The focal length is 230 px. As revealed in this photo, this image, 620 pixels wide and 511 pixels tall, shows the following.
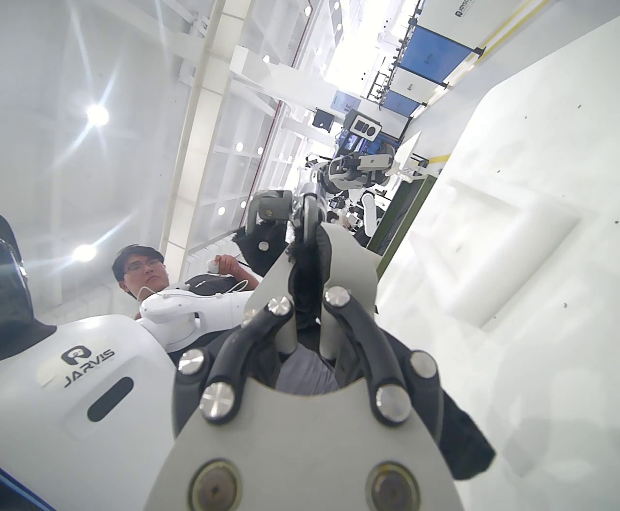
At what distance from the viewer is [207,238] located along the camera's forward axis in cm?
548.9

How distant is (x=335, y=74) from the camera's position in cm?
532.1

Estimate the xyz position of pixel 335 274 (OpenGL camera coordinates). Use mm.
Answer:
(11, -11, -97)

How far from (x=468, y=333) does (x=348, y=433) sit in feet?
1.017

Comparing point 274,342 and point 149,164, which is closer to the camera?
point 274,342

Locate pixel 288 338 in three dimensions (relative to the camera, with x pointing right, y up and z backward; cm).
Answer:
(-0.7, -3.4, -8.5)

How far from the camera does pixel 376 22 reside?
4457mm

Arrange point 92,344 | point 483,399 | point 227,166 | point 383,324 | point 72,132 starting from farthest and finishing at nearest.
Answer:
point 227,166, point 72,132, point 383,324, point 92,344, point 483,399

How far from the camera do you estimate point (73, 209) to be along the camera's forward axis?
291.7cm

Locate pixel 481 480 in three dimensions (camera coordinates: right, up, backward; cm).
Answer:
(15.4, -20.8, -18.5)

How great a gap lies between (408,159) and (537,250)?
221.2 centimetres

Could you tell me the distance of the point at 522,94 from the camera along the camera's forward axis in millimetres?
372

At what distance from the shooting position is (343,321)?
79mm

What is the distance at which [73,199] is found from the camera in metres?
2.880

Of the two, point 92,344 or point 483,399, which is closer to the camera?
point 483,399

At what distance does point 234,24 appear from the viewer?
128.93 inches

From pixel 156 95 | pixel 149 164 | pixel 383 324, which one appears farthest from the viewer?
pixel 149 164

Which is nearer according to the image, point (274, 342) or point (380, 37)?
point (274, 342)

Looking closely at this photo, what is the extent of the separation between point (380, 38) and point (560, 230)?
6149mm

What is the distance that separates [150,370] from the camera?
1.177 ft

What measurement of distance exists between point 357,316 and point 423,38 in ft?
14.704

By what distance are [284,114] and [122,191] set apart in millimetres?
4037

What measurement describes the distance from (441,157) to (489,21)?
1.585 m
